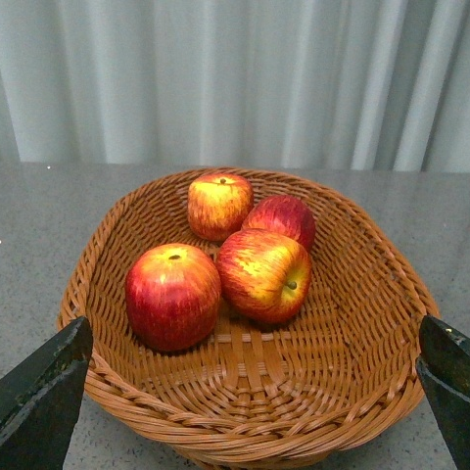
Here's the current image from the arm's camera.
In the tool frame, the apple basket near x=280, y=397 is offset from the fingertips by 3.3cm to the right, 14.0cm down and 8.7cm forward.
